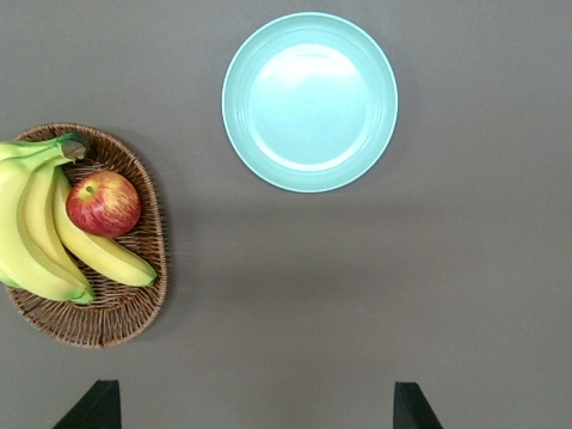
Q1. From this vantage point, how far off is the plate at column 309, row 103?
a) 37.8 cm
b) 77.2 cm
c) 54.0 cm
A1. c) 54.0 cm

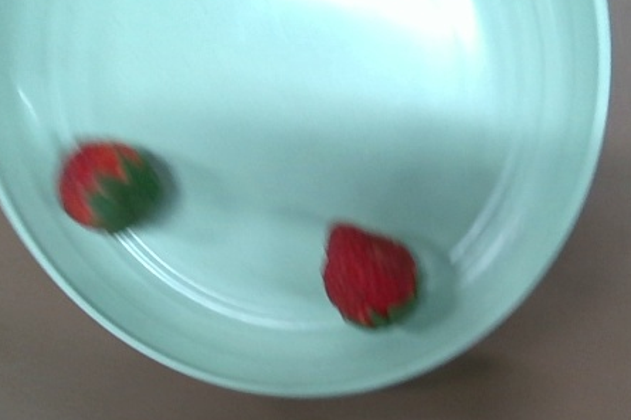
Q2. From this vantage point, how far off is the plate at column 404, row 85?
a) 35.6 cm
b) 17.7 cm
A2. b) 17.7 cm

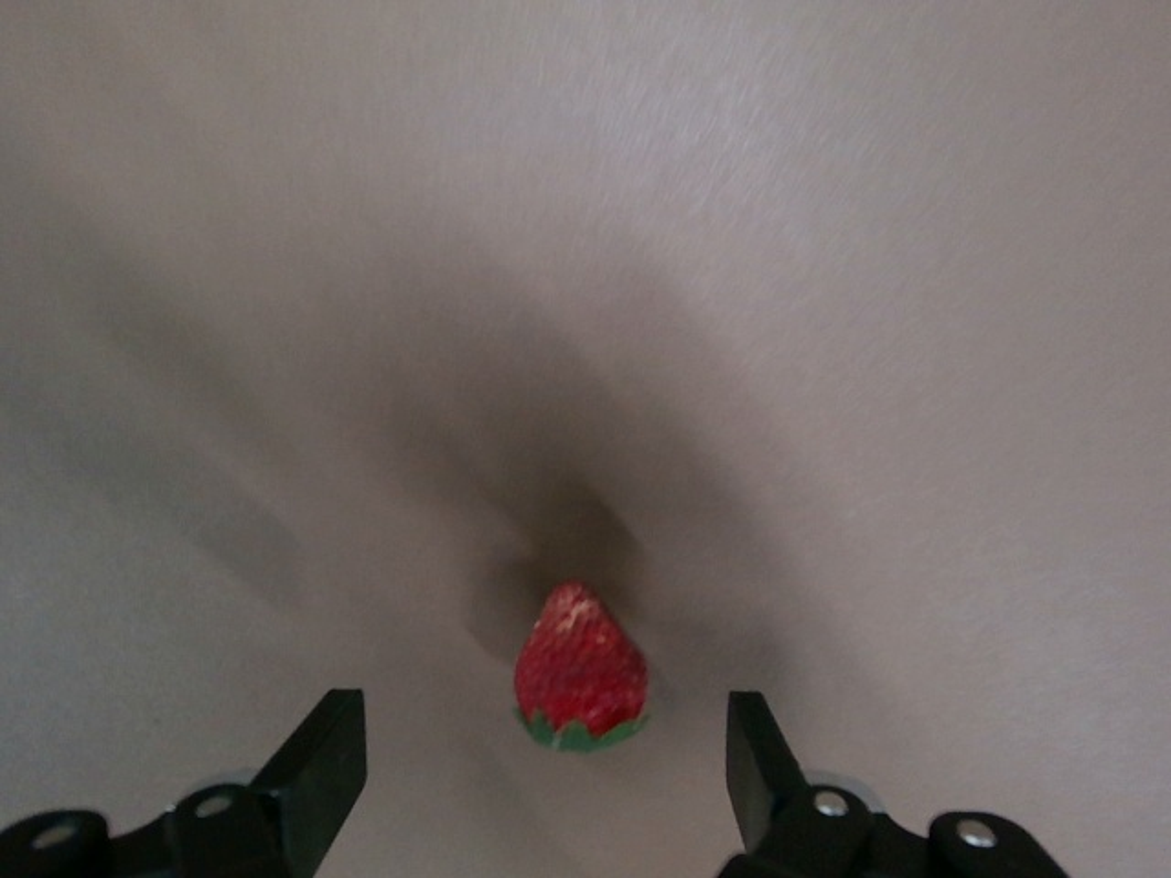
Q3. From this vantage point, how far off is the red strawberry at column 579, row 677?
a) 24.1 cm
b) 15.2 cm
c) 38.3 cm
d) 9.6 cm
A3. b) 15.2 cm

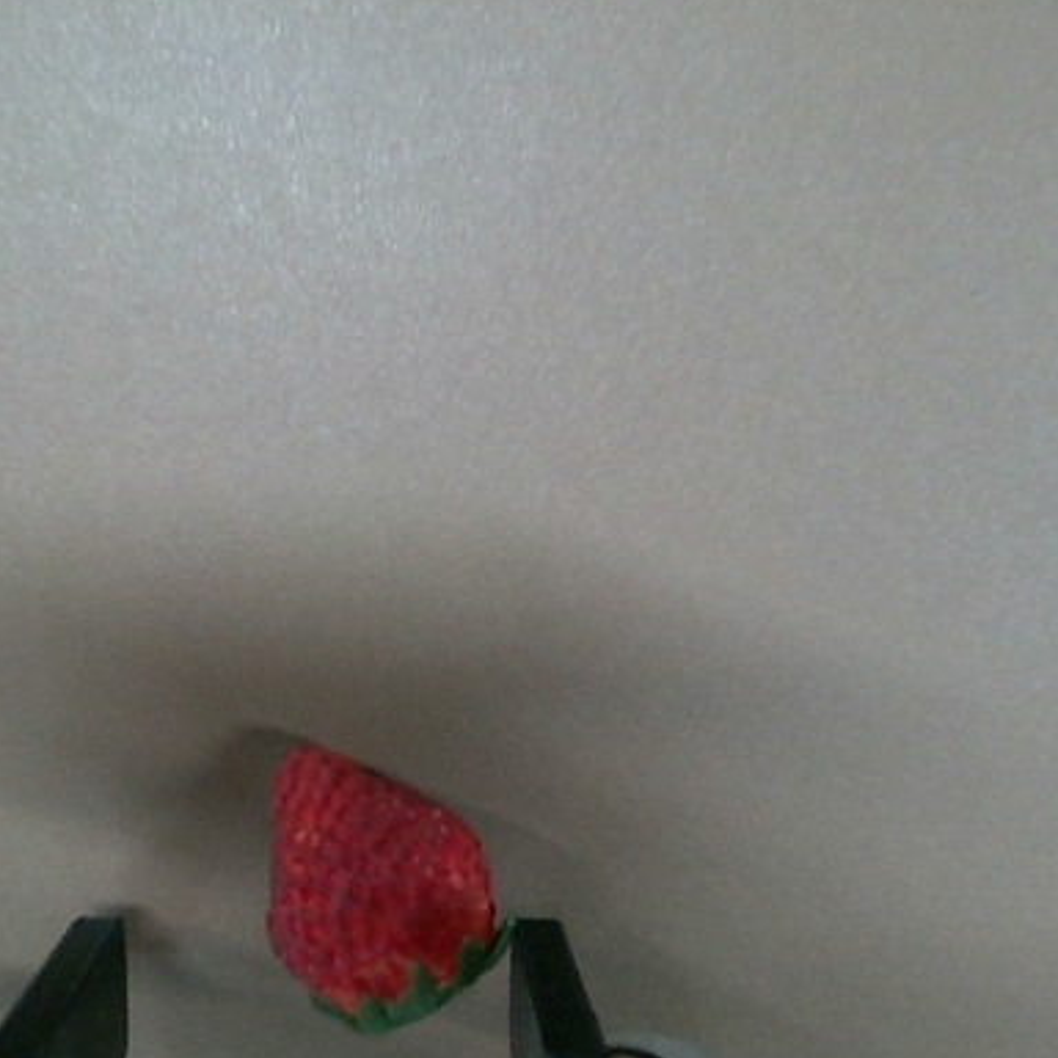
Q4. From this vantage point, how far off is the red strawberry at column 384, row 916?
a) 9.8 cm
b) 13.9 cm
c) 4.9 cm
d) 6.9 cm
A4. b) 13.9 cm

